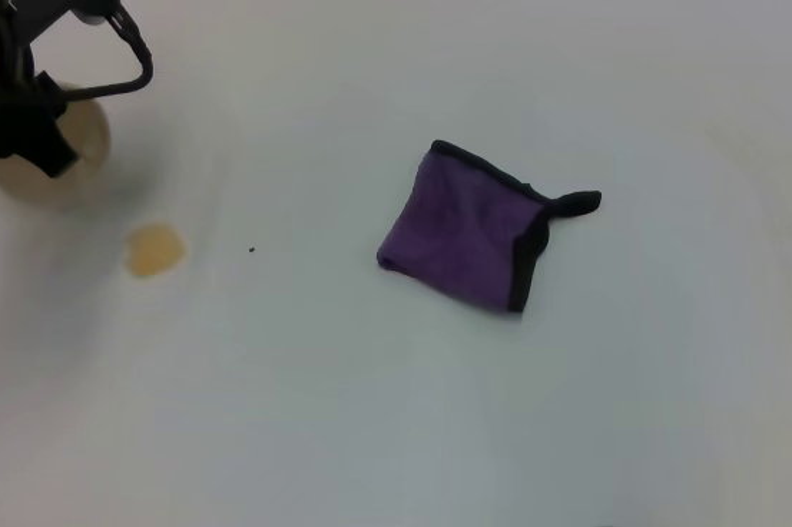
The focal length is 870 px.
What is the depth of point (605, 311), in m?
0.58
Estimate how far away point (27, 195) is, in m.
0.59
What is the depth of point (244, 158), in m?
0.64
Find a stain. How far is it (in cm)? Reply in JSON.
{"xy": [156, 248], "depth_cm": 59.7}
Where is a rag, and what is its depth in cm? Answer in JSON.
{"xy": [467, 242], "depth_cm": 59.4}
